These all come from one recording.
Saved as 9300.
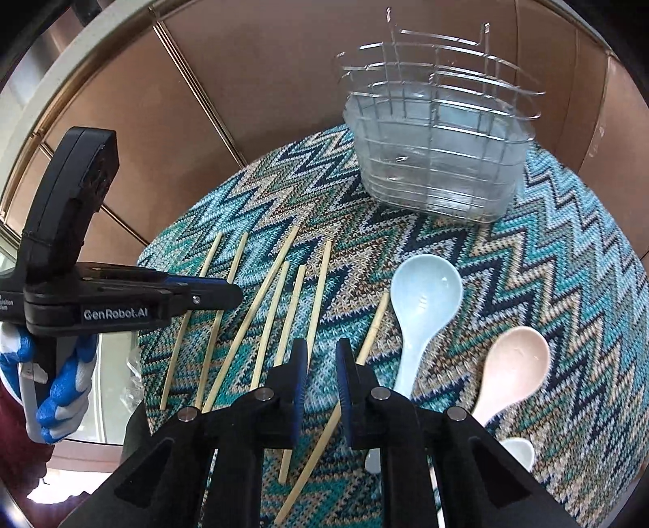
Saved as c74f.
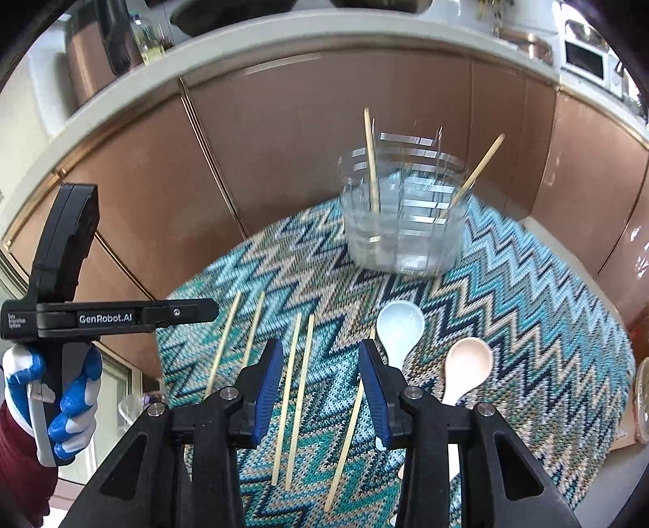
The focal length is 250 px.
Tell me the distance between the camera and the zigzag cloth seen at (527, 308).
0.237 meters.
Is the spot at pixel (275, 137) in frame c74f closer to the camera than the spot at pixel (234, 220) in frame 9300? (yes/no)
No.
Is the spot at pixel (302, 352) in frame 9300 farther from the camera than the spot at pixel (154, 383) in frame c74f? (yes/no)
No.
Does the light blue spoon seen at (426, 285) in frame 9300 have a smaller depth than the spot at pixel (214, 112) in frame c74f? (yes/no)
Yes.
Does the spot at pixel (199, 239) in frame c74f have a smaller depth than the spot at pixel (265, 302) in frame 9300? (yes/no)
No.
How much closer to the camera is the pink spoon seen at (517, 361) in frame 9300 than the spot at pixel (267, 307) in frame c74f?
0.192 meters.
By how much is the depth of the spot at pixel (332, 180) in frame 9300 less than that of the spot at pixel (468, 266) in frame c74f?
0.046 meters.
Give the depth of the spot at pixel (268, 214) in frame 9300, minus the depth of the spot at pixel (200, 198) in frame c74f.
-0.117 meters.
